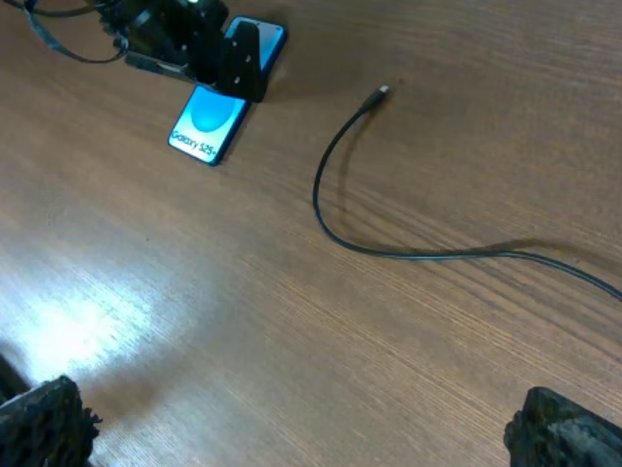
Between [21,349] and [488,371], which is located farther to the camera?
[21,349]

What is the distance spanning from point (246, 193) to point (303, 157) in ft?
0.217

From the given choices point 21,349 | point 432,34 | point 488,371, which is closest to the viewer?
point 488,371

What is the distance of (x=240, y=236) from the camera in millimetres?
429

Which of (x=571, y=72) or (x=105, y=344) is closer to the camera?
(x=571, y=72)

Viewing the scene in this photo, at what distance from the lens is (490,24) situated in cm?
38.3

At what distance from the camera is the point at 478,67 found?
14.87 inches

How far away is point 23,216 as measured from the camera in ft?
1.867

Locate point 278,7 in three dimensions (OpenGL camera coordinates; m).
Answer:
(-0.034, 0.239, -0.484)

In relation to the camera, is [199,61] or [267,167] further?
[267,167]

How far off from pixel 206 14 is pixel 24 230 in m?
0.369

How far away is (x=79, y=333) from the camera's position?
1.575 ft

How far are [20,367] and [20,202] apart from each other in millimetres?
209

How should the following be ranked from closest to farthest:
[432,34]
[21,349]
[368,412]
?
[368,412] < [432,34] < [21,349]

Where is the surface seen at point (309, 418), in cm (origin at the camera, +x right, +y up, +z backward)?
(-0.1, -14.6, -35.9)

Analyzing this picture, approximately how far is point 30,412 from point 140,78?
1.769 ft

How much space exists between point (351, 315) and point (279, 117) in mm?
204

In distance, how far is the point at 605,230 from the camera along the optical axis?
1.019ft

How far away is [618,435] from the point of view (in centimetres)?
6.9

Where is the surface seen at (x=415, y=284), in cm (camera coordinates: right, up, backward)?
(8.0, -3.9, -35.3)

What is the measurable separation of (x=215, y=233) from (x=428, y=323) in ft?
0.710

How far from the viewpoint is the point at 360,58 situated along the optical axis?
0.427 meters

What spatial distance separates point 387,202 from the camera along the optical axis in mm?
378
